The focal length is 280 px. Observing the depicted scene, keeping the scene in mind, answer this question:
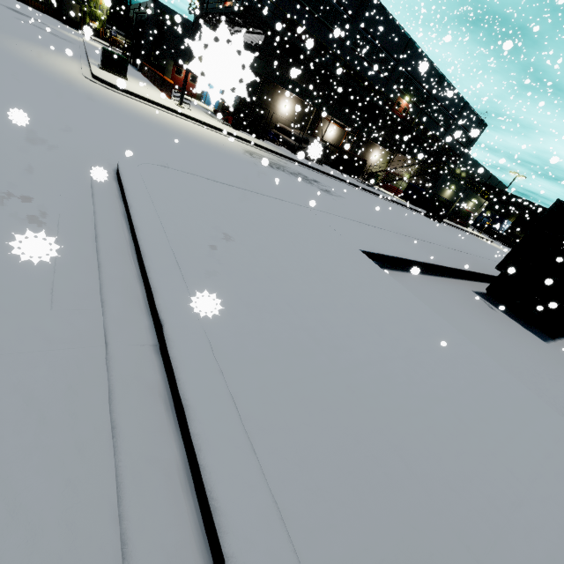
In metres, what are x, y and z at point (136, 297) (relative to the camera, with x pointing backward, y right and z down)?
(-2.91, -1.50, 0.16)

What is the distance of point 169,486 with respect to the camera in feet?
5.64

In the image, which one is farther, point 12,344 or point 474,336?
point 474,336

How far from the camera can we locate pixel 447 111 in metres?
40.6

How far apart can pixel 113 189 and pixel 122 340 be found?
3.37 meters

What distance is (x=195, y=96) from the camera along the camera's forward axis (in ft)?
105

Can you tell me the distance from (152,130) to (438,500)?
39.8 ft

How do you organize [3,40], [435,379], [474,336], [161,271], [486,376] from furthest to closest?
[3,40] > [474,336] > [486,376] > [435,379] > [161,271]

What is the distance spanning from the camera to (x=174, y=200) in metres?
4.93

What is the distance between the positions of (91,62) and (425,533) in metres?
25.0

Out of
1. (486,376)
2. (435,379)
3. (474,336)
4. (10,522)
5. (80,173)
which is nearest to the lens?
(10,522)

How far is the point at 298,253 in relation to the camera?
532 centimetres

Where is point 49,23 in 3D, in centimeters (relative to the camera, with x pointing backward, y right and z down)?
(-3769, -3103, -3457)

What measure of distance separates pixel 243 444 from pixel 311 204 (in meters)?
6.47

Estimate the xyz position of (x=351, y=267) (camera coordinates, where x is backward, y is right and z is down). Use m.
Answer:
(-5.94, 1.46, -0.31)

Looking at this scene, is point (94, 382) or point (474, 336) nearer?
point (94, 382)

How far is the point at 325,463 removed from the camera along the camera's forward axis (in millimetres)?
2059

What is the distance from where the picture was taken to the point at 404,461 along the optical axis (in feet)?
7.78

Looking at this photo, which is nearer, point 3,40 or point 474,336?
point 474,336

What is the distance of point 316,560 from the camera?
1568mm

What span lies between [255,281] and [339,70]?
8.02 meters

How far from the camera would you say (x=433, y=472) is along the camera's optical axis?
7.87ft

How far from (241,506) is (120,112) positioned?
1285 cm
